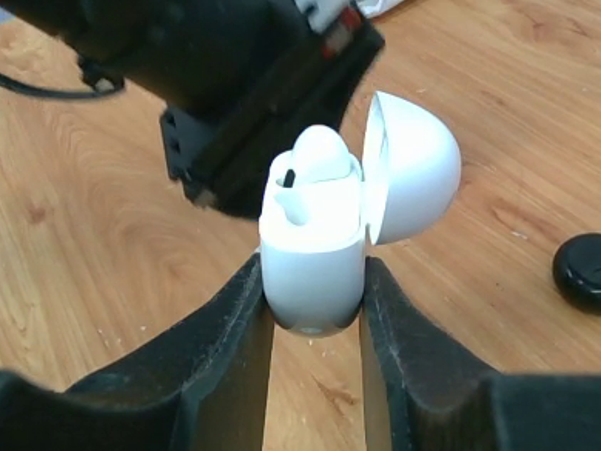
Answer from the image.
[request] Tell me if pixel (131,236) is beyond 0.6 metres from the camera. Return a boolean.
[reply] False
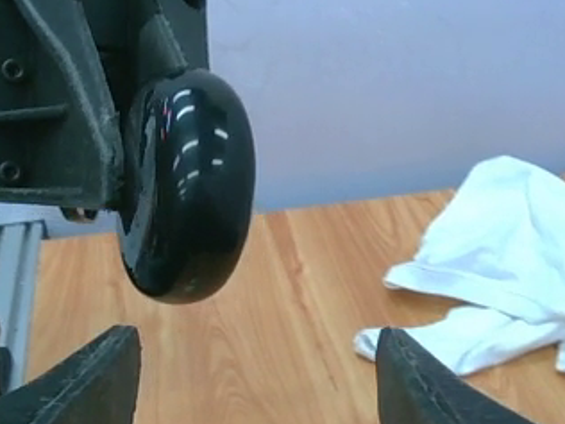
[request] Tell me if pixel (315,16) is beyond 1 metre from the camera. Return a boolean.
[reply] False
